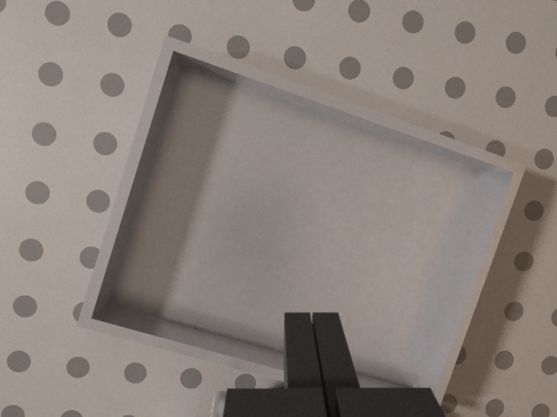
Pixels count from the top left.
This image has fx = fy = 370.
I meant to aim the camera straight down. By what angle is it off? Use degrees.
approx. 7°
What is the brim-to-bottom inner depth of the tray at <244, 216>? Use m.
approx. 0.025 m
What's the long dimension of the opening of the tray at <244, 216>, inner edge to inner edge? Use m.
approx. 0.222 m
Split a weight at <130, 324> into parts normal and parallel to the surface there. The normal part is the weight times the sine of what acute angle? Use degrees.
approx. 1°
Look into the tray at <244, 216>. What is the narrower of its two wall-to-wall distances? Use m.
approx. 0.165 m
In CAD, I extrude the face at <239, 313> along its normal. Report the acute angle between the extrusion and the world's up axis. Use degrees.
approx. 0°
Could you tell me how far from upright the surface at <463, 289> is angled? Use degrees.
approx. 0°
